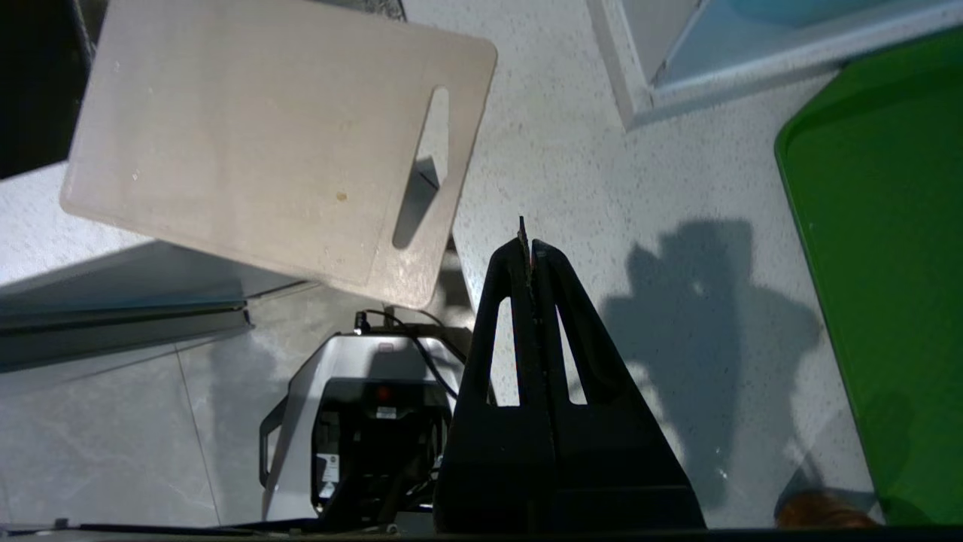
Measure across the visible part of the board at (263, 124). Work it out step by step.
True span ≈ 37.7 cm
Edges: (90, 78), (464, 178)
Span in pixels = √((464 - 90)² + (178 - 78)²) = 387 px
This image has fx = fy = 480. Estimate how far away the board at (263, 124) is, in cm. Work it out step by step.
Depth = focal length · true span / span in pixels = 480 · 37.7 / 387 = 46.8 cm
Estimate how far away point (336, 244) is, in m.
0.441
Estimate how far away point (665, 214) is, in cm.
42.2
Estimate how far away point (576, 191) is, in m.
0.429
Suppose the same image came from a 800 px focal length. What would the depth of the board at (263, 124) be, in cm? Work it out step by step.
Depth = focal length · true span / span in pixels = 800 · 37.7 / 387 = 77.9 cm
